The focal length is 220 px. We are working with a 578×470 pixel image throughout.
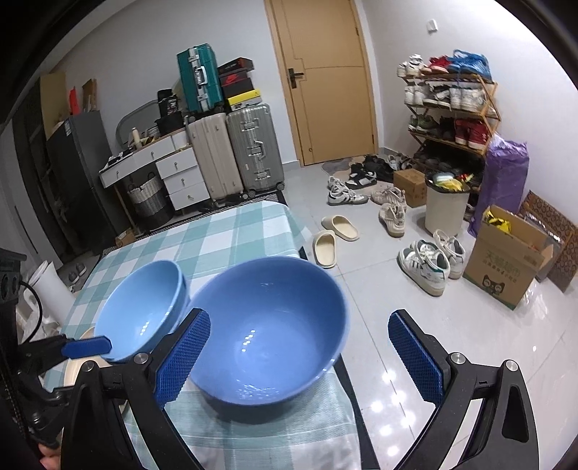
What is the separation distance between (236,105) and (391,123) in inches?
87.61

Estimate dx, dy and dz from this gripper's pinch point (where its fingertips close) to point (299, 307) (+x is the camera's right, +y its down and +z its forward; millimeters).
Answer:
(0, 49, 190)

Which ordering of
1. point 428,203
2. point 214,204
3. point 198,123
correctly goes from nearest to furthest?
point 428,203 < point 198,123 < point 214,204

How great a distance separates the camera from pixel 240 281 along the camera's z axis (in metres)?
0.316

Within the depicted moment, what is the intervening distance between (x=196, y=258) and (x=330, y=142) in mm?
3081

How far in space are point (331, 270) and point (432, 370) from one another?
1.141m

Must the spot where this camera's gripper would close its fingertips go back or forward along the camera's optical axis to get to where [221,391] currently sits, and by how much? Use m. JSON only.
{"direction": "forward", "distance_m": 0.070}

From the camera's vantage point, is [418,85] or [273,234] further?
[418,85]

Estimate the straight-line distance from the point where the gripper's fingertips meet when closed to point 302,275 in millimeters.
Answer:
179

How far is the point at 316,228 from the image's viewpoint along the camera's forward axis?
159.4cm

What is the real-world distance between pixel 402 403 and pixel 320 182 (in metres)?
2.213

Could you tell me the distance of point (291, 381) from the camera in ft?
0.805

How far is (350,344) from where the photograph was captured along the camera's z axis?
33.26 inches

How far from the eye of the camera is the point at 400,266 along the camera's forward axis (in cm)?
112.4

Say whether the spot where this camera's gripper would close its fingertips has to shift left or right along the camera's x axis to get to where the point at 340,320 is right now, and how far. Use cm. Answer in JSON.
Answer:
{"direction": "right", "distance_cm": 4.5}

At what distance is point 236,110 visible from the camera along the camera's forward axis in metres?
1.905

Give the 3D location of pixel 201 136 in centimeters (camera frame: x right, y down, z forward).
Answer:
(-99.9, -115.8, 189.2)

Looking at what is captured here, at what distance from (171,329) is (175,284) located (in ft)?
0.422

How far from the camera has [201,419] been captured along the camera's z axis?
233mm

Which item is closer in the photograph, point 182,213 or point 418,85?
point 418,85

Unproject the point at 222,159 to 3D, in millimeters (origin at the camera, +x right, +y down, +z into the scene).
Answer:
(-817, -963, 2120)

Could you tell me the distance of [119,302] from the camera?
0.299 metres

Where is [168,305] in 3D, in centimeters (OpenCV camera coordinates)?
(-24.1, 10.4, 34.7)

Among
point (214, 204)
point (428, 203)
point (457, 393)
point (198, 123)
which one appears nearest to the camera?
point (457, 393)

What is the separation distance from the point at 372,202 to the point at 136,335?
1793mm

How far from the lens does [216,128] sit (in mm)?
1892

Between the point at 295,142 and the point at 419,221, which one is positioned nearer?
the point at 419,221
